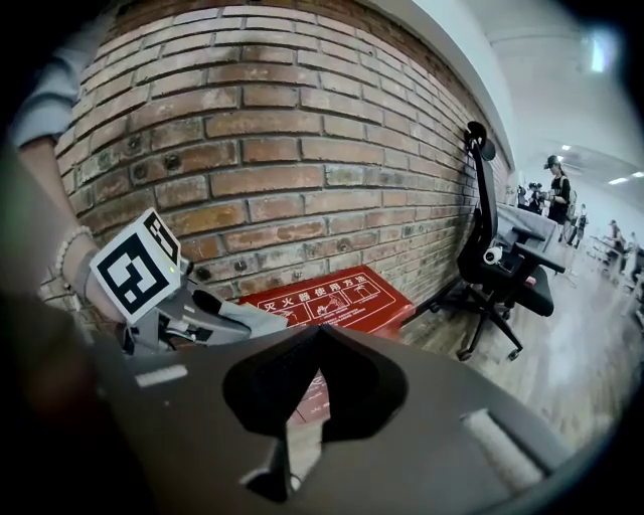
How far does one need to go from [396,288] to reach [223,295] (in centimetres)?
66.1

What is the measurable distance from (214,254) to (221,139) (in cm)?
23.7

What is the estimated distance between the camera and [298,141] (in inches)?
10.98

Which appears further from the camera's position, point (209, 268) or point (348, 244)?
point (348, 244)

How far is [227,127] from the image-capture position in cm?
21.3

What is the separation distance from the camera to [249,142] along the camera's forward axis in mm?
242

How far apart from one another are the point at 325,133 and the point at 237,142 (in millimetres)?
189

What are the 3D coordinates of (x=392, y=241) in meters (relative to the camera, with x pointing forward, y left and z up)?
(0.512, -0.250, 0.040)

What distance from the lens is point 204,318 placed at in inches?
5.40

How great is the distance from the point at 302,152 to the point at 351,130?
0.475 ft

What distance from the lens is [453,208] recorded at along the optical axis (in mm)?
648

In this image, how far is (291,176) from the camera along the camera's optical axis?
0.303 m

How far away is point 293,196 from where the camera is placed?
321 mm

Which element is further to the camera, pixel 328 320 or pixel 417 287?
pixel 417 287

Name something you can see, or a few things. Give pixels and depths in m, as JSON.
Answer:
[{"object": "box", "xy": [332, 297], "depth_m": 0.336}]

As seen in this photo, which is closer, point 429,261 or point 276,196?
point 276,196

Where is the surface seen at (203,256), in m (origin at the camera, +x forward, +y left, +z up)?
(0.282, 0.258, -0.008)

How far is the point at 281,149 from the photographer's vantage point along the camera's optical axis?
0.894 feet
